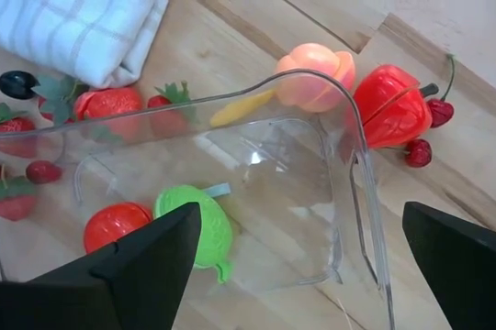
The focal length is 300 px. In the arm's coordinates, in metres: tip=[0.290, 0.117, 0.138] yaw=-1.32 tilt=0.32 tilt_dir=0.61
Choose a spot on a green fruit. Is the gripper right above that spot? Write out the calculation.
Green fruit: at (215, 241)
Going straight down, the gripper lands at: (315, 174)
Offset right in the image ≈ -0.073 m
Offset up in the image ≈ -0.047 m
Image right, in the arm's axes = (cos(yaw), sin(yaw)) = (cos(-1.32), sin(-1.32)) = (0.248, -0.969)
Image up, in the arm's axes = (-sin(yaw), cos(yaw)) = (0.969, 0.248)
Move = offset right × image right + offset up × image up = -0.073 × (0.248, -0.969) + (-0.047) × (0.969, 0.248) = (-0.064, 0.059) m
Target = tip + move = (0.290, 0.117) + (-0.064, 0.059) = (0.226, 0.176) m
Length of the move = √((-0.064)² + 0.059²) = 0.087 m
Lined up (within 0.02 m)? 0.087 ≥ 0.02, so no
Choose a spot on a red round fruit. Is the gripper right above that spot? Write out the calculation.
Red round fruit: at (121, 218)
Going straight down, the gripper lands at: (315, 174)
Offset right in the image ≈ -0.145 m
Offset up in the image ≈ -0.032 m
Image right, in the arm's axes = (cos(yaw), sin(yaw)) = (cos(-1.32), sin(-1.32)) = (0.248, -0.969)
Image up, in the arm's axes = (-sin(yaw), cos(yaw)) = (0.969, 0.248)
Move = offset right × image right + offset up × image up = -0.145 × (0.248, -0.969) + (-0.032) × (0.969, 0.248) = (-0.067, 0.133) m
Target = tip + move = (0.290, 0.117) + (-0.067, 0.133) = (0.223, 0.250) m
Length of the move = √((-0.067)² + 0.133²) = 0.149 m
Lined up (within 0.02 m)? 0.149 ≥ 0.02, so no
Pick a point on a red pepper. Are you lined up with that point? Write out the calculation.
Red pepper: at (392, 108)
Going straight down, the gripper lands at: (315, 174)
Offset right in the image ≈ 0.053 m
Offset up in the image ≈ 0.050 m
Image right, in the arm's axes = (cos(yaw), sin(yaw)) = (cos(-1.32), sin(-1.32)) = (0.248, -0.969)
Image up, in the arm's axes = (-sin(yaw), cos(yaw)) = (0.969, 0.248)
Move = offset right × image right + offset up × image up = 0.053 × (0.248, -0.969) + 0.050 × (0.969, 0.248) = (0.062, -0.039) m
Target = tip + move = (0.290, 0.117) + (0.062, -0.039) = (0.352, 0.078) m
Length of the move = √(0.062² + (-0.039)²) = 0.073 m
Lined up (within 0.02 m)? 0.073 ≥ 0.02, so no
